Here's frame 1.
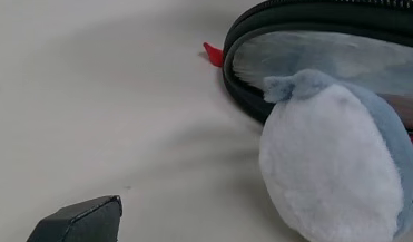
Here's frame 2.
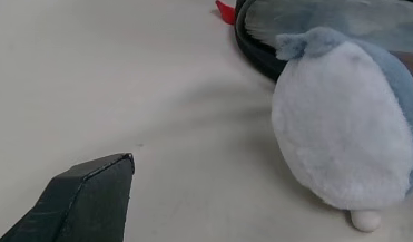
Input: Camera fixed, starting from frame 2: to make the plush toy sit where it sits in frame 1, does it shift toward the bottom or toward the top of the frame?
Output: Toward the bottom
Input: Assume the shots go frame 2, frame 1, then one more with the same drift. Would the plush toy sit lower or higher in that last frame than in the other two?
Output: Lower
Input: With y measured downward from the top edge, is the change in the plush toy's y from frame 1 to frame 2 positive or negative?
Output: Negative
